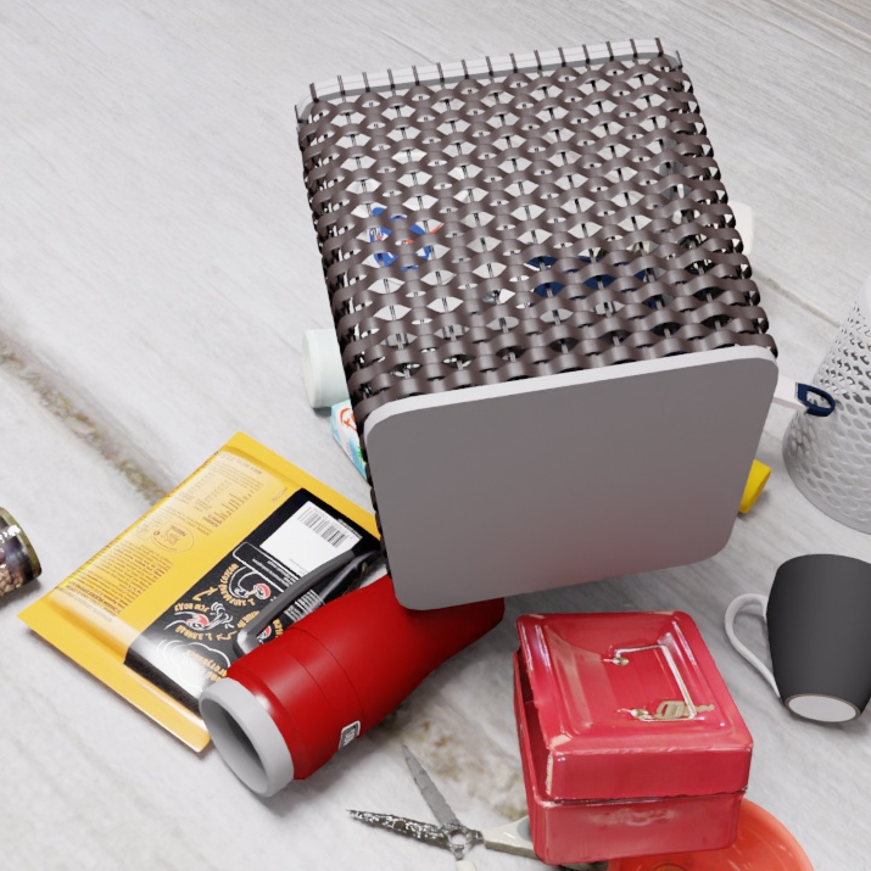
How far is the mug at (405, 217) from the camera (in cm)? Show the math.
Opposite edges: (344, 197), (483, 197)
Real span parallel to the image plane ≈ 13.2 cm
Span in the image = 483 - 344 = 139 px
Focal length ≈ 1120 px
Depth = focal length × real span / span in the image = 1120 × 13.2 / 139 = 106.4 cm
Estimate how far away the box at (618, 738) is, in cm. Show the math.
Opposite edges: (629, 611), (629, 858)
Real span parallel to the image plane ≈ 15.3 cm
Span in the image = 858 - 611 = 247 px
Depth = focal length × real span / span in the image = 1120 × 15.3 / 247 = 69.4 cm
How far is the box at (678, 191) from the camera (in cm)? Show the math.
Opposite edges: (627, 230), (750, 206)
Real span parallel to the image plane ≈ 11.4 cm
Span in the image = √((750 - 627)² + (230 - 206)²) = 125 px
Depth = focal length × real span / span in the image = 1120 × 11.4 / 125 = 102.1 cm
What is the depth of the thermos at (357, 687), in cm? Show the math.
Opposite edges: (251, 791), (501, 599)
Real span parallel to the image plane ≈ 20.8 cm
Span in the image = √((501 - 251)² + (791 - 599)²) = 315 px
Depth = focal length × real span / span in the image = 1120 × 20.8 / 315 = 74.0 cm
